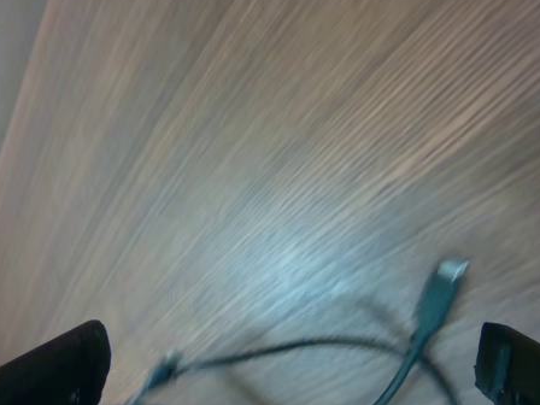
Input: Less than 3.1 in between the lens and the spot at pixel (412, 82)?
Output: no
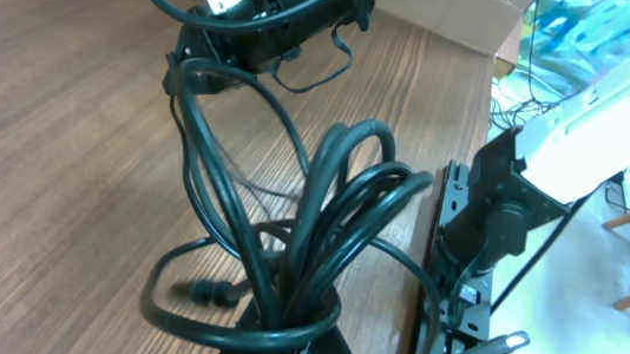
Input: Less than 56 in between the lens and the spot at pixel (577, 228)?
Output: no
